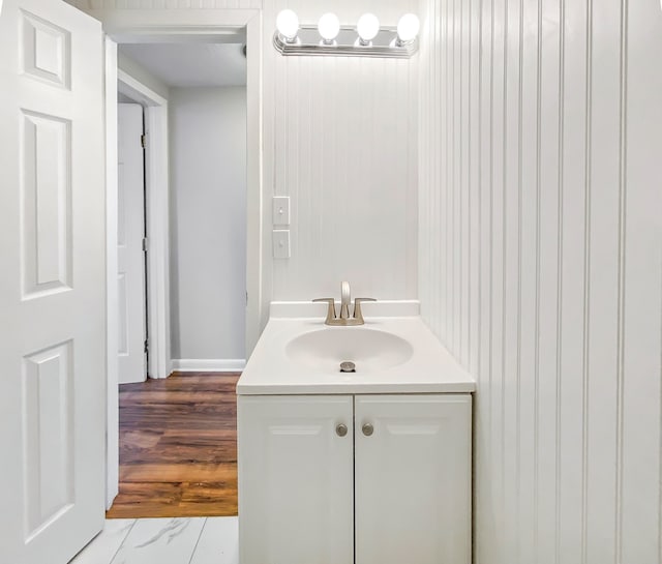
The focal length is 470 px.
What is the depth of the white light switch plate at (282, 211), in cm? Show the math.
Edge pixels: (281, 196), (281, 226)
True size ≈ 12.1 cm
Size in pixels = 226 - 196 = 30 px
Distance from the camera = focal length * true size / size in pixels = 470 * 12.1 / 30 = 189.6 cm
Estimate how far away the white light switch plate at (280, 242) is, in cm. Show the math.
Edge pixels: (281, 229), (281, 259)
True size ≈ 12.0 cm
Size in pixels = 259 - 229 = 30 px
Distance from the camera = focal length * true size / size in pixels = 470 * 12.0 / 30 = 188.0 cm
